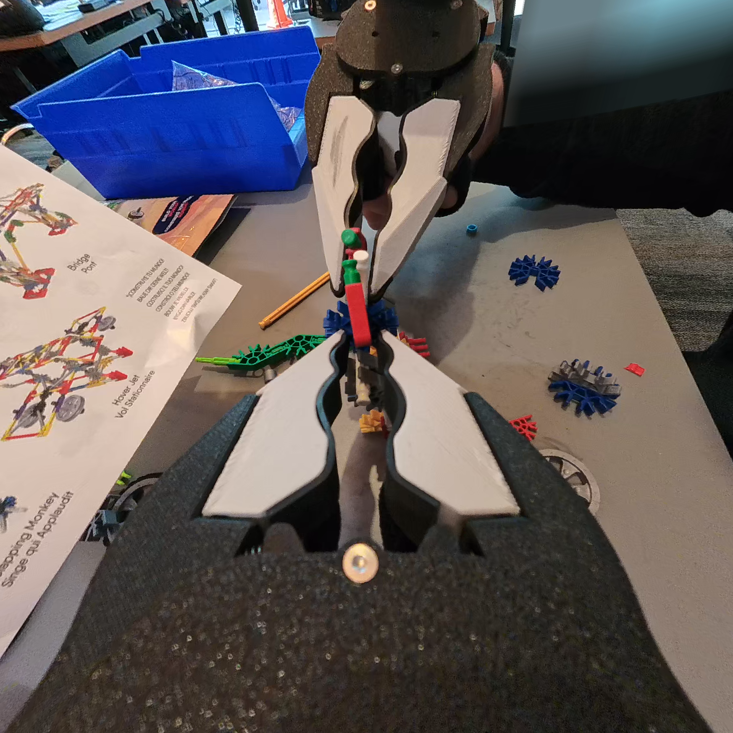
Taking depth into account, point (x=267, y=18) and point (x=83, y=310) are 249.7 inches apart.
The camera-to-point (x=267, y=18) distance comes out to 164.8 inches.
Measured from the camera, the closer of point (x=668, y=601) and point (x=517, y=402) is point (x=668, y=601).
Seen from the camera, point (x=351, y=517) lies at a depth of 6.7 inches.
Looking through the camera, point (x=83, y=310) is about 4.7 inches away.
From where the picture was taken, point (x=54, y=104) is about 12.2 inches away.
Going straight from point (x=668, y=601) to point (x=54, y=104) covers 23.9 inches.
